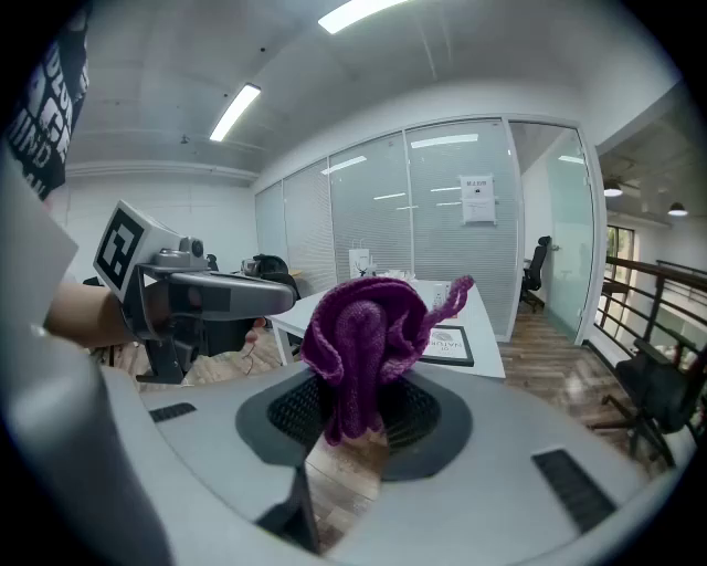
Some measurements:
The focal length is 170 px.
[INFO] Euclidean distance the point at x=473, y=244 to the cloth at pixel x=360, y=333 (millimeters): 1900
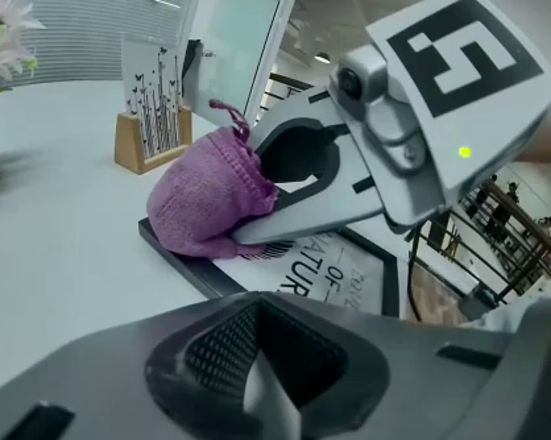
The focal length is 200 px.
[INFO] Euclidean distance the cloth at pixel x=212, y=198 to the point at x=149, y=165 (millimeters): 138
